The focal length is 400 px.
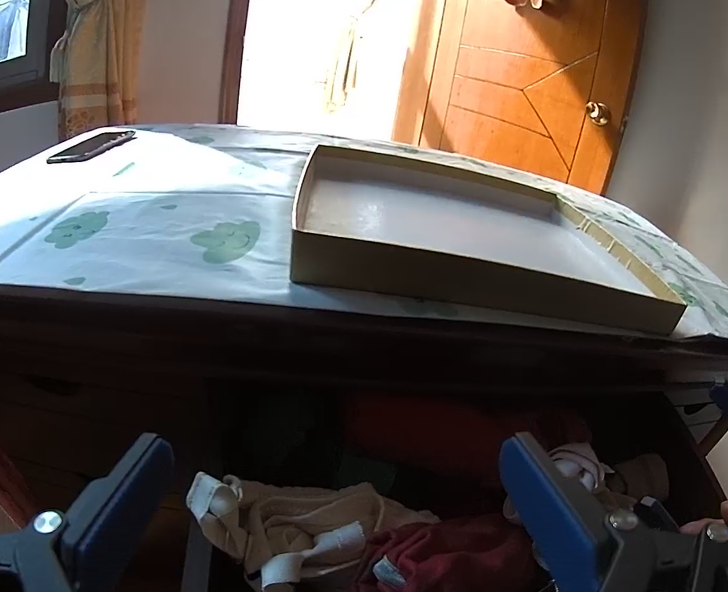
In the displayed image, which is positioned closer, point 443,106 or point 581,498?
point 581,498

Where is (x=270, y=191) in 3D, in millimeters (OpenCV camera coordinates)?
(-81, -92, 331)

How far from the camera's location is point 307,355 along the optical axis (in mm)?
194

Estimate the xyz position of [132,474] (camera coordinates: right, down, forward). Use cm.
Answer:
(-5.5, 4.2, 7.6)

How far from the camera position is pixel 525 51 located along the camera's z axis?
0.979 m

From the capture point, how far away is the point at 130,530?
6.9 cm

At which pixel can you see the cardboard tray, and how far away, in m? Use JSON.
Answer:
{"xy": [475, 231], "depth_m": 0.328}

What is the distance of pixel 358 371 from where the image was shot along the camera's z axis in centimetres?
20.2

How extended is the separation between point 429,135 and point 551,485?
1581 mm

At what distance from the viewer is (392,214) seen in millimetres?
322

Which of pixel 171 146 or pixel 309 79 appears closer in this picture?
pixel 171 146

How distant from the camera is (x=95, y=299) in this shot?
168 mm

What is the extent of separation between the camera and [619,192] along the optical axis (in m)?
0.901

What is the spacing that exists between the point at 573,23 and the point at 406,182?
949 millimetres

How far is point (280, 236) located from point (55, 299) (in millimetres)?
145

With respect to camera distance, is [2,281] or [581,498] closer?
[581,498]

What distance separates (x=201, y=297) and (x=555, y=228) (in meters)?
0.377

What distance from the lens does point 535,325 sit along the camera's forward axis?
21.4 centimetres
